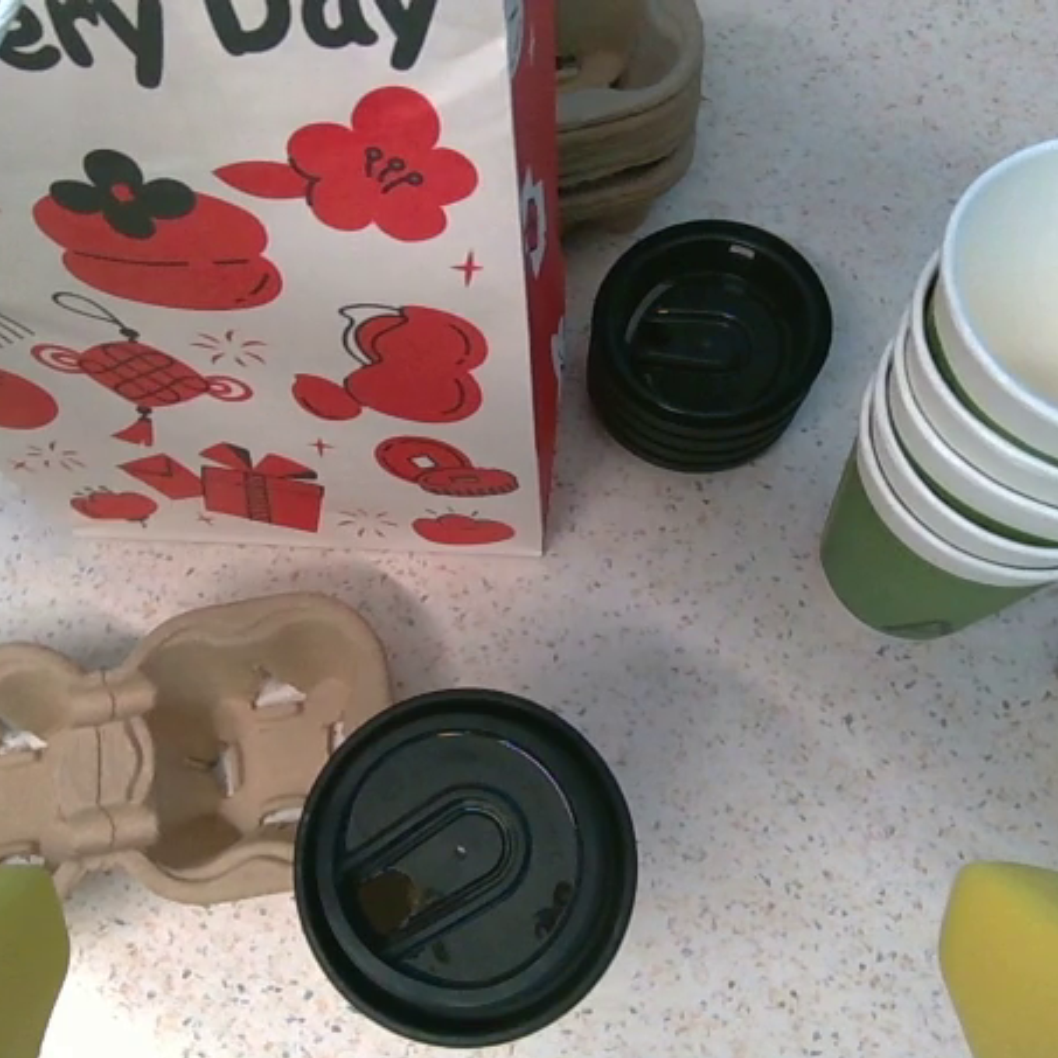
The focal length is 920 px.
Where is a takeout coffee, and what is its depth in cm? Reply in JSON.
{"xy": [465, 865], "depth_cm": 22.7}
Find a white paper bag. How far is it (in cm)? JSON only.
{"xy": [204, 258], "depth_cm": 22.2}
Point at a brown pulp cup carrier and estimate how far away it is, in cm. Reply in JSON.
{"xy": [87, 748], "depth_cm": 32.4}
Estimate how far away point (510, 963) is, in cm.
21.8
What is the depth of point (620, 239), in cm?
43.7
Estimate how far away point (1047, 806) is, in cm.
32.8
